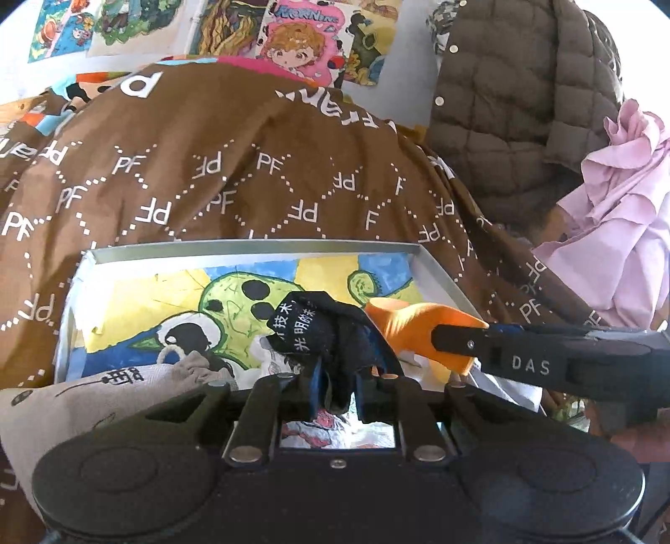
I need to know which is nearer the camera, the spot at pixel (112,309) or the spot at pixel (275,87).
Answer: spot at pixel (112,309)
Let me know the depth of the spot at pixel (374,142). Use mm. Just the number.
Answer: 411
what's the real distance the spot at pixel (128,270) to the spot at pixel (507,345)
Use mm. Just the number.
Answer: 287
